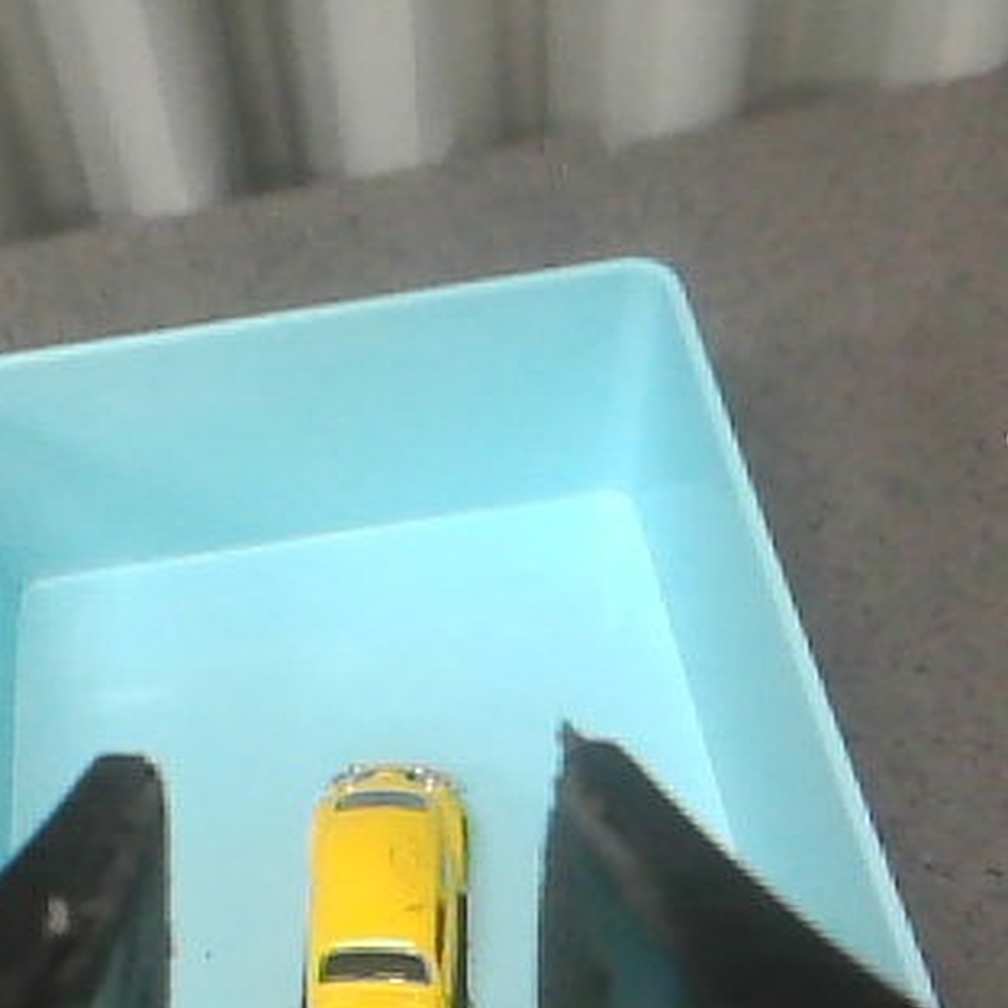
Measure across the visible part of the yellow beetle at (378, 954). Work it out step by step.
Real size ≈ 4.2 cm
Edges: (307, 954), (465, 954)
Size in the image = 465 - 307 = 158 px
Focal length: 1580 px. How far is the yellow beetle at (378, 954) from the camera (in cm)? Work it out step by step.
Distance from the camera = focal length × real size / size in the image = 1580 × 4.2 / 158 = 42.0 cm
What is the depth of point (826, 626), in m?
0.504
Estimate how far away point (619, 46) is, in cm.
63.2
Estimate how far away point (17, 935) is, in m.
0.086
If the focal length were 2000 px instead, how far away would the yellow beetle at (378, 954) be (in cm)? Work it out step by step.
Distance from the camera = focal length × real size / size in the image = 2000 × 4.2 / 158 = 53.2 cm
